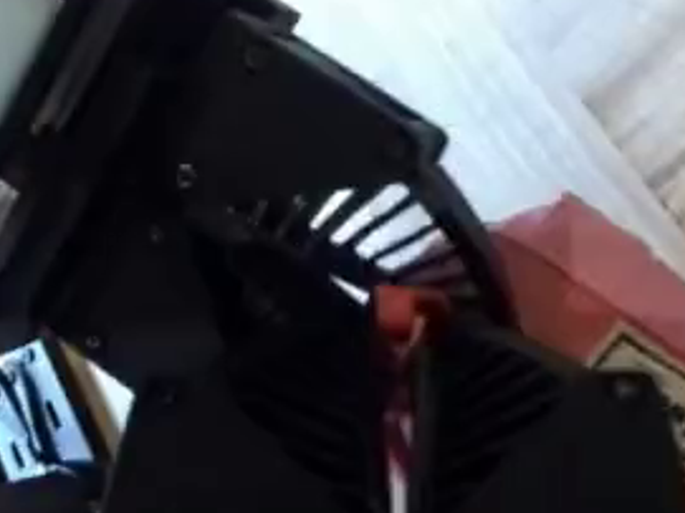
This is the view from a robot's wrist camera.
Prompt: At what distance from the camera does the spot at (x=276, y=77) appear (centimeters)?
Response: about 18 centimeters

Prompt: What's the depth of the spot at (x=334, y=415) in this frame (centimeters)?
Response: about 15 centimeters

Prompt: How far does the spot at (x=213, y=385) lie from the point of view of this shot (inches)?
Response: about 6 inches

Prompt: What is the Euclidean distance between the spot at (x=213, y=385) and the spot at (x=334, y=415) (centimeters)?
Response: about 2 centimeters

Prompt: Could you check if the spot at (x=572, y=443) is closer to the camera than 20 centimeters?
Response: yes

